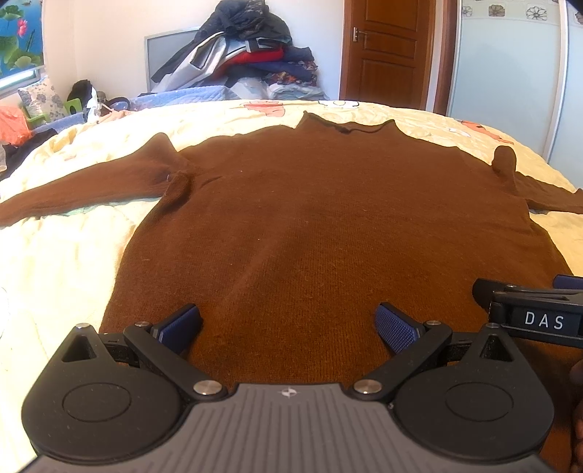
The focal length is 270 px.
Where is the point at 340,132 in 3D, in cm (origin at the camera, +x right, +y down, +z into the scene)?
(8.0, -17.4, 39.7)

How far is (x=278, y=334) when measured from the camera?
0.439 ft

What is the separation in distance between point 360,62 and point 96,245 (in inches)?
98.51

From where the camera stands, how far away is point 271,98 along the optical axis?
1.770 meters

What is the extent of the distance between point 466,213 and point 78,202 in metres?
0.409

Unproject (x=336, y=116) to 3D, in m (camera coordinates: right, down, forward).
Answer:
(0.094, -0.253, 0.499)

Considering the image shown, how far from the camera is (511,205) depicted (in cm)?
24.2

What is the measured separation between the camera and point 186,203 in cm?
23.1

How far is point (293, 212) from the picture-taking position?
0.718 ft

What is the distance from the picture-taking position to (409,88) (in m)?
2.093

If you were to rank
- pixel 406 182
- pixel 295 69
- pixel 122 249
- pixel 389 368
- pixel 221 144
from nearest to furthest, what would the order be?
pixel 389 368 → pixel 122 249 → pixel 406 182 → pixel 221 144 → pixel 295 69

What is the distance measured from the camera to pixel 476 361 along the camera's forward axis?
0.061 meters

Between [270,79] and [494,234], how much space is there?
76.15 inches

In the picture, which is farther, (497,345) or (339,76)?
(339,76)

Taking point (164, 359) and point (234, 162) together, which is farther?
point (234, 162)

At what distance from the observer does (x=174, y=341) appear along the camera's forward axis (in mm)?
105

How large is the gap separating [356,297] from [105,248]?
196 millimetres

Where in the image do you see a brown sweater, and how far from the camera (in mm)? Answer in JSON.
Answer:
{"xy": [328, 226], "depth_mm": 207}
